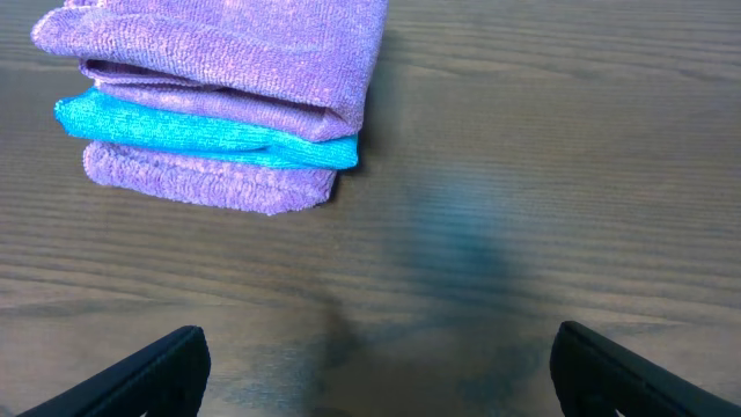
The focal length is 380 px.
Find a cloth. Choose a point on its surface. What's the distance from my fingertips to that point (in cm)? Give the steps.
Where the fingertips would meet: pixel (370, 342), depth ≈ 9.5 cm
Cloth: pixel (263, 63), depth ≈ 16.2 cm
Ahead = object depth − fingertip depth = 16.2 − 9.5 = 6.7 cm
Right of the fingertips ≈ -4.7 cm
Down from the fingertips ≈ -9.7 cm
Straight-line distance = √(ahead² + right² + down²) = √(6.7² + (-4.7)² + (-9.7)²) = 12.7 cm
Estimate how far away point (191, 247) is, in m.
0.21
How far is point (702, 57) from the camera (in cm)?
28.5
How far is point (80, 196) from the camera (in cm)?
23.2
